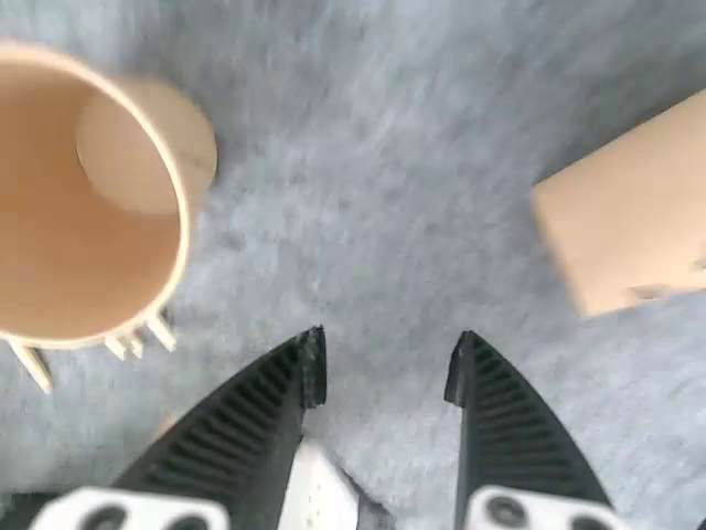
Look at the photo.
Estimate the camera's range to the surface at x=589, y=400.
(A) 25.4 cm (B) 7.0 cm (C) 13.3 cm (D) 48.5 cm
A
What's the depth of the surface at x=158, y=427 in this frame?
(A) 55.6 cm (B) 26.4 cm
B
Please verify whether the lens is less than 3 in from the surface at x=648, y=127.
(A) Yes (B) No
B
